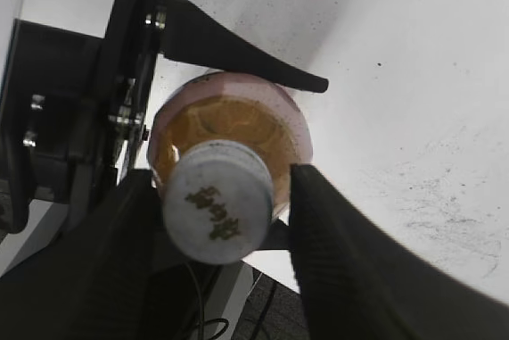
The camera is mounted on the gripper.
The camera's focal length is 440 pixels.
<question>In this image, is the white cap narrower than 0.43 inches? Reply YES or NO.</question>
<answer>NO</answer>
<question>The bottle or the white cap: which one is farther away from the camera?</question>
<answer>The bottle</answer>
